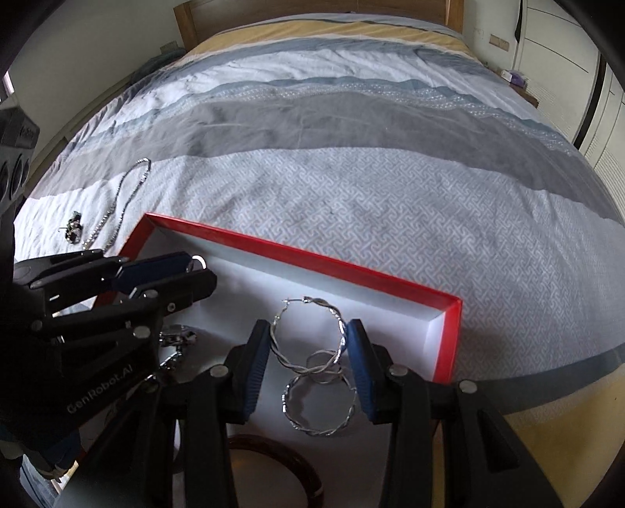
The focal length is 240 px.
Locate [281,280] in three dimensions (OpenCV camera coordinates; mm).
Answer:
(-16, 10, 144)

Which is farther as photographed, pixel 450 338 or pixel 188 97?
pixel 188 97

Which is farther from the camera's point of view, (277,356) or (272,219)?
(272,219)

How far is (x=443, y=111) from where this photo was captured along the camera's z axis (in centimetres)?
23.7

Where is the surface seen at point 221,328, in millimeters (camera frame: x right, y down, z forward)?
(-53, 40, 135)

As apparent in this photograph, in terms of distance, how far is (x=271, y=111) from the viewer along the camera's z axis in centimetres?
25.9

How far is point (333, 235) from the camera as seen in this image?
154 millimetres

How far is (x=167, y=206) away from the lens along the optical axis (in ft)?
0.61

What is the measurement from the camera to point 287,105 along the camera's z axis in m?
0.26

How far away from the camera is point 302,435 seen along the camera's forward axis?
0.335 feet

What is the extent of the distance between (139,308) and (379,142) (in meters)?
0.23

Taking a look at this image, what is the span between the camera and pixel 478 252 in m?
0.14

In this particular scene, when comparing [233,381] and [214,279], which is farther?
[214,279]

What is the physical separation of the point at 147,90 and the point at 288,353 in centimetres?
111.7

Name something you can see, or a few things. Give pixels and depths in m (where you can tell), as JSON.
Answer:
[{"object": "twisted silver hoop", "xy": [307, 338]}, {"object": "bed", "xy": [352, 188], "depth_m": 0.171}, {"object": "red box", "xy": [297, 254], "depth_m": 0.114}]

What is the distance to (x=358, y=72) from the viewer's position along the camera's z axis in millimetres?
336

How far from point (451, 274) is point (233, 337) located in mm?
138

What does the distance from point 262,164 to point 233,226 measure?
0.07 meters
